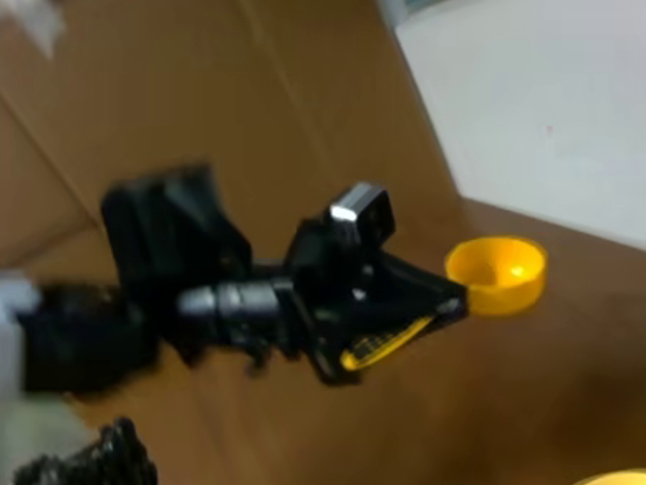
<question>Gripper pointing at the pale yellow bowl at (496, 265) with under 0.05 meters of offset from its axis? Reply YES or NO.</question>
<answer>NO</answer>
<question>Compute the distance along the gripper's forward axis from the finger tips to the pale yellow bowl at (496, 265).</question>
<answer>26.8 centimeters</answer>
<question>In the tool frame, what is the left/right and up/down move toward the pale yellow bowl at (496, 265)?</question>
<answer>right: 6.7 centimeters, then down: 8.7 centimeters</answer>
